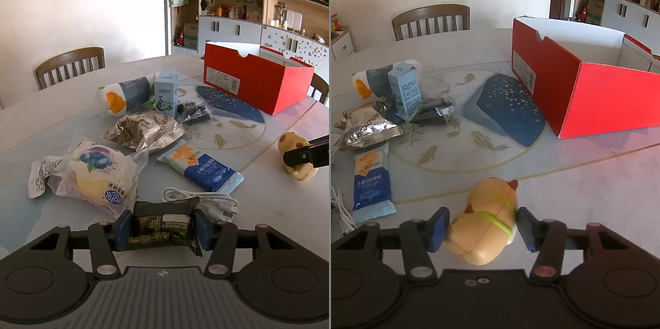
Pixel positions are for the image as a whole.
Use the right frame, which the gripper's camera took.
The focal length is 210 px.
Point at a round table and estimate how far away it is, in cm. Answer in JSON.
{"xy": [615, 182], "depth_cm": 21.1}
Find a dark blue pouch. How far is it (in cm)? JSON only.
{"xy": [508, 111], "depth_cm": 29.2}
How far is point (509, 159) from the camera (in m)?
0.235
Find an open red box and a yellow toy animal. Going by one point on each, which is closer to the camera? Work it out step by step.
Open red box: pixel (601, 89), depth ~ 19.7 cm
Yellow toy animal: pixel (486, 221), depth ~ 12.6 cm
Depths: 12.6 < 19.7
Answer: yellow toy animal
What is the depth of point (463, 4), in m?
0.980
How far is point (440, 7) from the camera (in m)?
0.932
